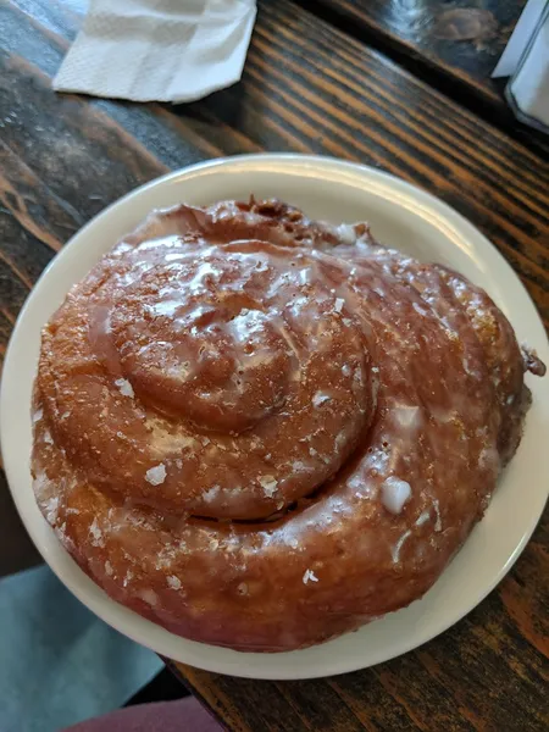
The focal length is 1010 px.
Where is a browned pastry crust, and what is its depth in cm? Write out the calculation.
Pixel: (270, 423)
Opposite edges: (35, 438), (526, 405)
Span in the image = sqrt((526 - 35)^2 + (438 - 405)^2) = 492 px
Actual span: about 15.0 cm
Depth = focal length * actual span / span in the image = 1010 * 15.0 / 492 = 30.8 cm
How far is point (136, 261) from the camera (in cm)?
33.5
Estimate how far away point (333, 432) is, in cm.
30.6
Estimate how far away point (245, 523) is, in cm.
30.8
